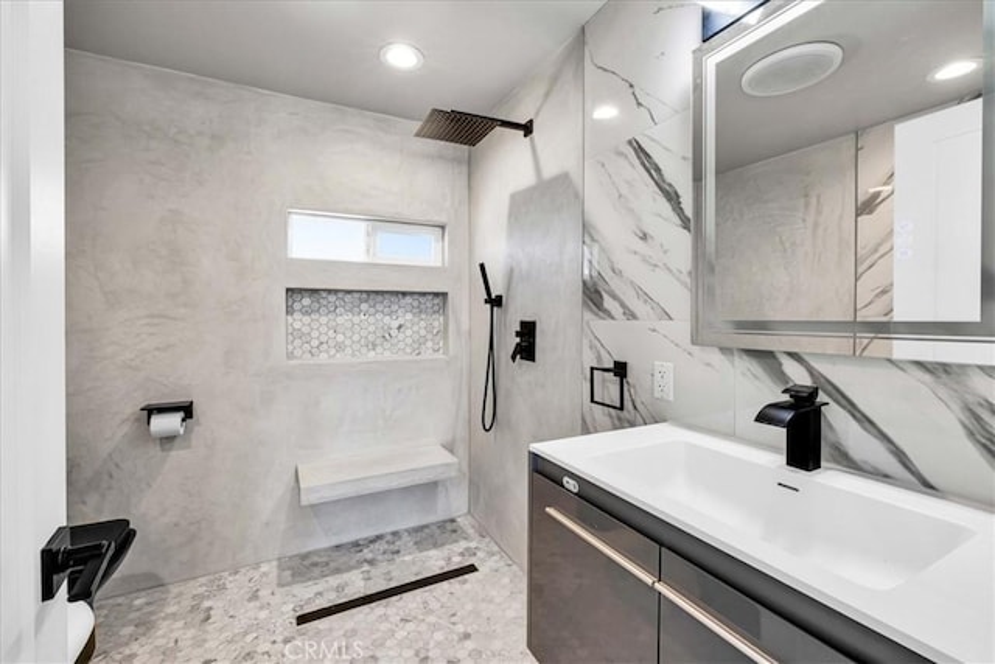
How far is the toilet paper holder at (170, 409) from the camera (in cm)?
215.5
